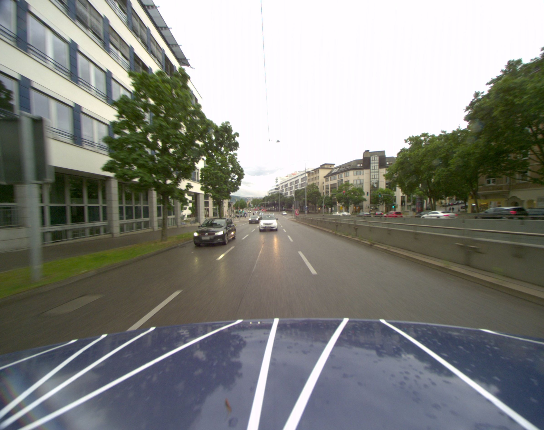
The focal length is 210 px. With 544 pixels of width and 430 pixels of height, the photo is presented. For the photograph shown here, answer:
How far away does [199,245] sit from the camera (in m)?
10.3

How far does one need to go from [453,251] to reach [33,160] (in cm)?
1056

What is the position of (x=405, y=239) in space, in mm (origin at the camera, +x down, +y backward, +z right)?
(842, -6996, 4614)

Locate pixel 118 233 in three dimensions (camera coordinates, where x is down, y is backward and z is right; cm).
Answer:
(135, -1527, -1114)

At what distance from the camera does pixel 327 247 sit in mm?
9769

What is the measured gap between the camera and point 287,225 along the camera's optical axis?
26743mm

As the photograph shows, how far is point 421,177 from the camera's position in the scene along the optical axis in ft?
127

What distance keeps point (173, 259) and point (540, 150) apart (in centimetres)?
3825

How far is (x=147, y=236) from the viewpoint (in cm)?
1645

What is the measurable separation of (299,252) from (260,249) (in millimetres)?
1961

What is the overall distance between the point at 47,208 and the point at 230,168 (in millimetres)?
15551

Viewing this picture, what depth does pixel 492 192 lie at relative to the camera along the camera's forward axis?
32.7 meters

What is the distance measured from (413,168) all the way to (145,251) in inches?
1643

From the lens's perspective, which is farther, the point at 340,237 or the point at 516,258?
the point at 340,237

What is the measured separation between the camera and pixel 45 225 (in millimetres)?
12343

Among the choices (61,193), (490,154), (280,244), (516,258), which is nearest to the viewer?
(516,258)

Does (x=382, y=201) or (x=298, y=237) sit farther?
(x=382, y=201)

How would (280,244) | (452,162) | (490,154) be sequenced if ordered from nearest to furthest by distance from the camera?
(280,244) → (490,154) → (452,162)

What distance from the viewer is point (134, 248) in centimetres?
1085

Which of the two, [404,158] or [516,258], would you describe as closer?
[516,258]

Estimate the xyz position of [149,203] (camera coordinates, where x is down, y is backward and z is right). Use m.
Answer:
(-1.20, -22.47, -13.12)

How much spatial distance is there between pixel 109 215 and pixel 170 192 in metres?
7.09

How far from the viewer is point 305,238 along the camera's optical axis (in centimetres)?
1304
